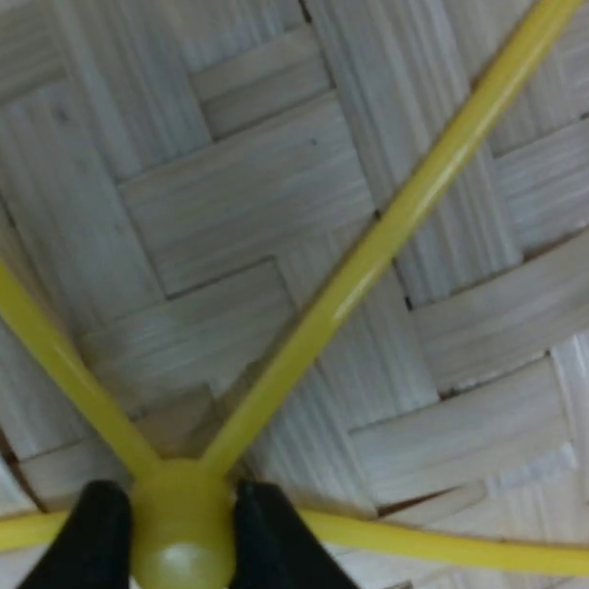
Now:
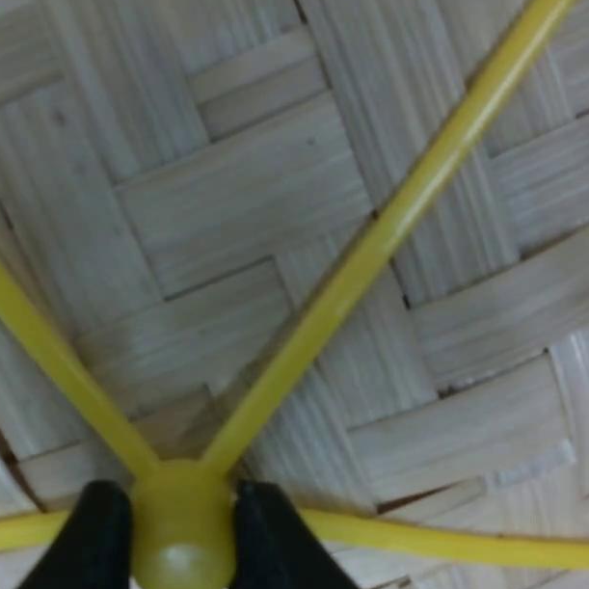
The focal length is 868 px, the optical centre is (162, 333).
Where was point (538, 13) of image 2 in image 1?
moved
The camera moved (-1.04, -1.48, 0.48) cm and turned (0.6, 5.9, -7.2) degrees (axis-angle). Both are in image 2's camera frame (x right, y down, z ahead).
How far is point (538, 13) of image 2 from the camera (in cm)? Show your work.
In image 1: it moved, so can't triangulate
Estimated depth ≈ 10.1 cm
